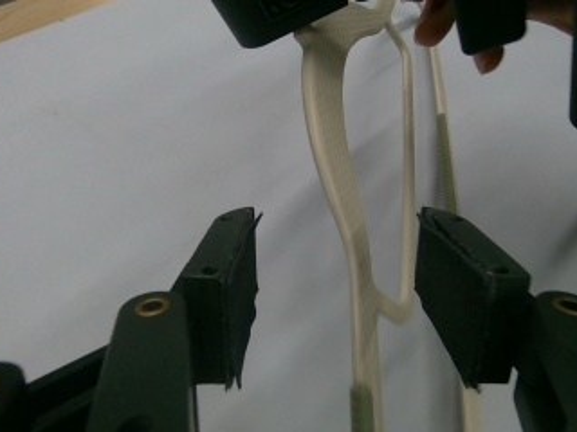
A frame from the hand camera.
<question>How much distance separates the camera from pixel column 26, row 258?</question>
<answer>About 19.6 centimetres from the camera.</answer>
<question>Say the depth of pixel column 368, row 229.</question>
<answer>Close to 20.8 centimetres.</answer>
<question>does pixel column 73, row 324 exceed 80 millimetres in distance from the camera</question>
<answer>yes</answer>
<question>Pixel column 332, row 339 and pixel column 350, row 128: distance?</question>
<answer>Straight line: 13.6 centimetres.</answer>
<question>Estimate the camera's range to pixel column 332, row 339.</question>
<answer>I'd estimate 17.6 centimetres.</answer>
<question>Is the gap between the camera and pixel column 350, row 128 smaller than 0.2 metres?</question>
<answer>no</answer>
